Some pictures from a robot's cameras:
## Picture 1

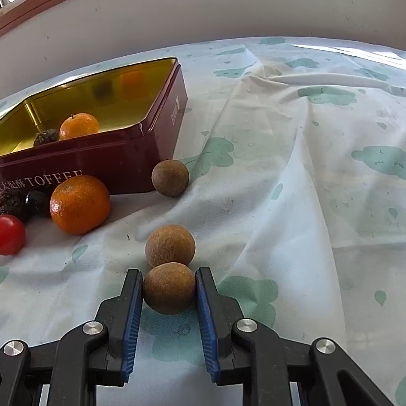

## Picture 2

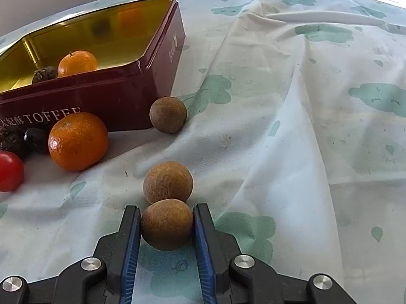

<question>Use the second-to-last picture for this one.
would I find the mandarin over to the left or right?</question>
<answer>Left.</answer>
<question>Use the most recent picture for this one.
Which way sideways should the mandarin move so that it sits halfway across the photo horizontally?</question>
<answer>Right.</answer>
